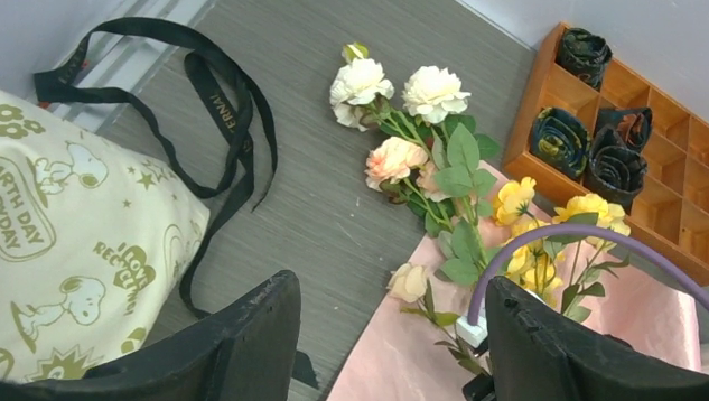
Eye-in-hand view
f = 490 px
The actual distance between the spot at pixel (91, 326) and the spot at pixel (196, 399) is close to 32.1cm.
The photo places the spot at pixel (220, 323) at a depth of 10.4cm.
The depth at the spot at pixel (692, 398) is 4.1cm.
